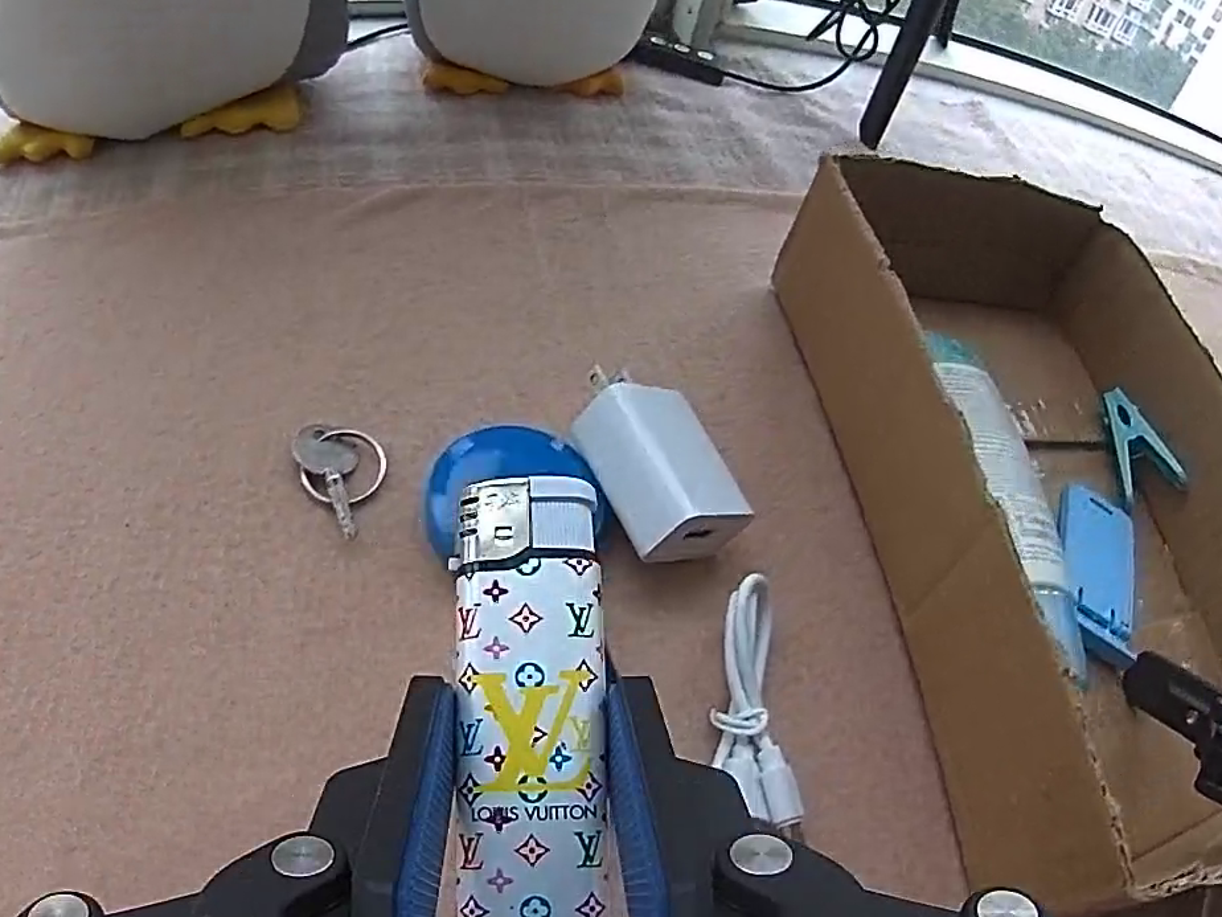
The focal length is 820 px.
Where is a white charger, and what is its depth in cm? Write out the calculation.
Position in the image: (676, 498)
Edge pixels: (605, 377), (708, 555)
Apparent size = sqrt((708 - 605)^2 + (555 - 377)^2) = 206 px
Actual size ≈ 5.6 cm
Distance = focal length * actual size / apparent size = 820 * 5.6 / 206 = 22.3 cm
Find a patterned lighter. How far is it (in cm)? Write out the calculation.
Position in the image: (529, 671)
Edge pixels: (460, 733), (605, 732)
Apparent size = sqrt((605 - 460)^2 + (733 - 732)^2) = 145 px
Actual size ≈ 2.0 cm
Distance = focal length * actual size / apparent size = 820 * 2.0 / 145 = 11.3 cm
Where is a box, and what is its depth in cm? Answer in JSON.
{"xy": [1079, 809], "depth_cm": 14.2}
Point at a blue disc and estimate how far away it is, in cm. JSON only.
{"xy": [507, 450], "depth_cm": 22.7}
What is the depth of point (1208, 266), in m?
0.416
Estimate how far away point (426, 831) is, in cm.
8.7
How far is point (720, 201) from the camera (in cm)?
33.1
